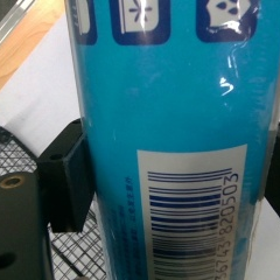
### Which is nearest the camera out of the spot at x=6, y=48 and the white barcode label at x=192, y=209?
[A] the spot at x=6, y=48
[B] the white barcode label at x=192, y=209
[B] the white barcode label at x=192, y=209

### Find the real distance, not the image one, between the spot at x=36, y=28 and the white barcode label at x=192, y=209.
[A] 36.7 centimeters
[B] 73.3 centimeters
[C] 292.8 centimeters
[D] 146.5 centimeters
[A] 36.7 centimeters

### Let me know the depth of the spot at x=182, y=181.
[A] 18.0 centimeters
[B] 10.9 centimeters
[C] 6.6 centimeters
[C] 6.6 centimeters

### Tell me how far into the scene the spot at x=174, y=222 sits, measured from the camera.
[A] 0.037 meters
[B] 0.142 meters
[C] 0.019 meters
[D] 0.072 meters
[D] 0.072 meters

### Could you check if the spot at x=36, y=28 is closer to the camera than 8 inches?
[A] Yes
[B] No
[B] No

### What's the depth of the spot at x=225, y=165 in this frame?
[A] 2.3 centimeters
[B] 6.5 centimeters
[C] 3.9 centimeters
[B] 6.5 centimeters

